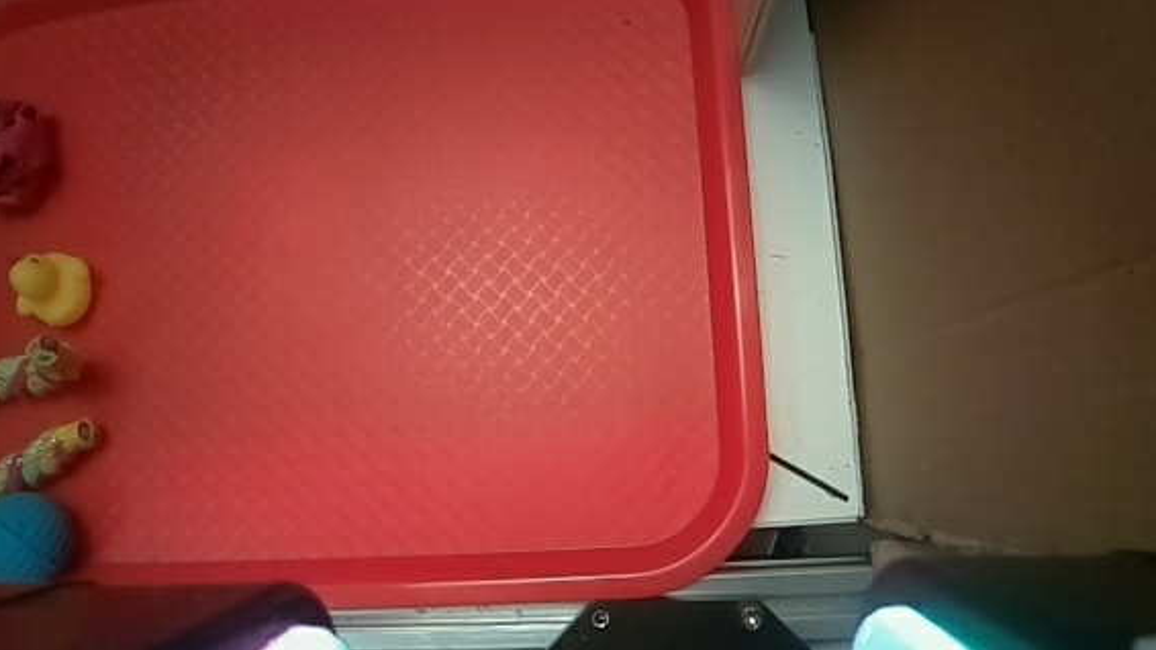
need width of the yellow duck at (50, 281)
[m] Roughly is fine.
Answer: 0.03
